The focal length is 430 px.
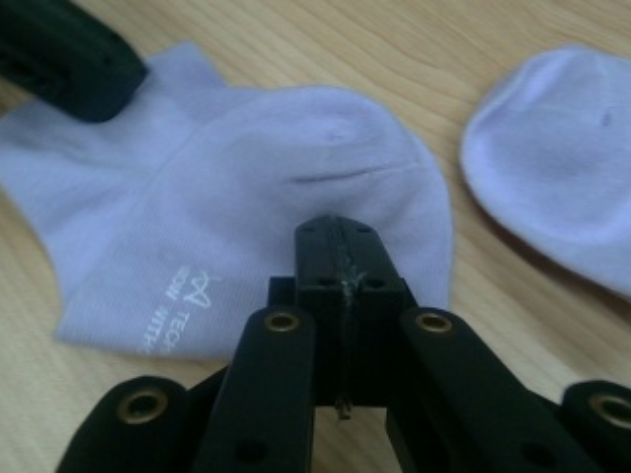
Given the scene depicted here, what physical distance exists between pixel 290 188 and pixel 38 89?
0.07m

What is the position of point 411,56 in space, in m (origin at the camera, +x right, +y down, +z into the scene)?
(0.034, -0.065, 0.155)

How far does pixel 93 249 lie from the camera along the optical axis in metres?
0.09

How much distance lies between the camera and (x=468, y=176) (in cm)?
12.5

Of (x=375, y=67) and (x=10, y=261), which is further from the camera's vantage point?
(x=375, y=67)

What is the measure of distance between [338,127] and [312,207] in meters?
0.02

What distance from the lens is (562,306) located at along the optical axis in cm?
11.8

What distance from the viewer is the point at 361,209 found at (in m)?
0.10

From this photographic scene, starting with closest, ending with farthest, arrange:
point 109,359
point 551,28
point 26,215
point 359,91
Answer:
point 109,359
point 26,215
point 359,91
point 551,28

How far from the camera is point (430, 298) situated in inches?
3.77

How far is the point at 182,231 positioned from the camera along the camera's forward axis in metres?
0.10

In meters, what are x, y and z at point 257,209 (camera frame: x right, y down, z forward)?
(-0.014, -0.006, 0.103)

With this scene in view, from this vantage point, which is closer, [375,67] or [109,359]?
[109,359]

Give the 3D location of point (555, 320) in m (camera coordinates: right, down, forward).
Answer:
(0.063, 0.022, 0.116)

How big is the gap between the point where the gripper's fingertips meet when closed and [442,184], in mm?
40

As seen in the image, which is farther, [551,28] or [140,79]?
[551,28]

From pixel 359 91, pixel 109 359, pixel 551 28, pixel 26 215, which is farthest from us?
pixel 551 28

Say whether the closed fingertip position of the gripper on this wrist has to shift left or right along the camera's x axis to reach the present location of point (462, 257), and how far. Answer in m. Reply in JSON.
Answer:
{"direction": "right", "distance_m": 0.038}

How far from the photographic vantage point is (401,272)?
9.7 centimetres

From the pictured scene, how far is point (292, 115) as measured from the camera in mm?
110

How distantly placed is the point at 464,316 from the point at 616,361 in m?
0.04

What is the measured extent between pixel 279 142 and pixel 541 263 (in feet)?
0.26

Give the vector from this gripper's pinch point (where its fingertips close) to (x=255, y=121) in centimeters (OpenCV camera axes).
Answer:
(-1.9, -4.0, 1.1)

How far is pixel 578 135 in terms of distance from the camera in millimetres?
129

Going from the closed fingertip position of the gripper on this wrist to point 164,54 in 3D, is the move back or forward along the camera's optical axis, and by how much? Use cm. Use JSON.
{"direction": "forward", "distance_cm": 2.6}
